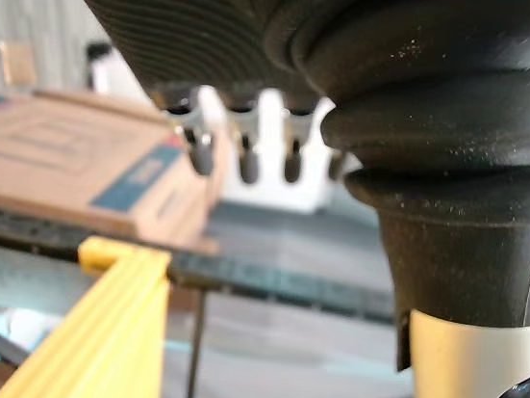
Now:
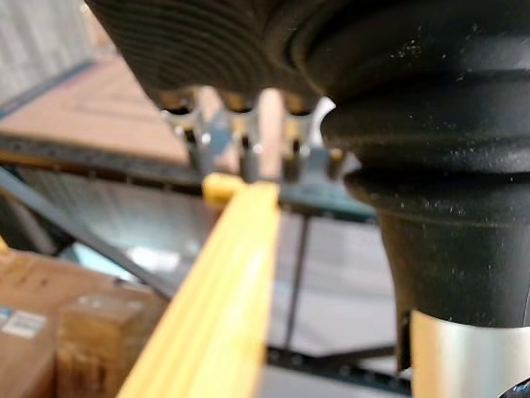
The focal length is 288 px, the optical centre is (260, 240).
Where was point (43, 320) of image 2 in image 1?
out of view
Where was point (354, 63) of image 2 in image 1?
on the gripper
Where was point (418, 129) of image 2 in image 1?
on the gripper
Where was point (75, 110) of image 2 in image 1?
out of view
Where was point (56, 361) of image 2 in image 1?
out of view
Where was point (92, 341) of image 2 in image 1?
out of view
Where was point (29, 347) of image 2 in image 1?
out of view
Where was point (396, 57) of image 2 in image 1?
on the gripper
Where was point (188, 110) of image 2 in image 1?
on the gripper
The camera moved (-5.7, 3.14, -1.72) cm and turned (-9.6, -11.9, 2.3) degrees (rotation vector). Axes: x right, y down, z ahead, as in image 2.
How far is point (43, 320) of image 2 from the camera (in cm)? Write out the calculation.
Match in image 1: out of view, so can't triangulate
Depth ≈ 36.1 cm
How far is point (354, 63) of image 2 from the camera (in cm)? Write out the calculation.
Match in image 1: it moves with the camera, so can't triangulate
Depth ≈ 5.4 cm
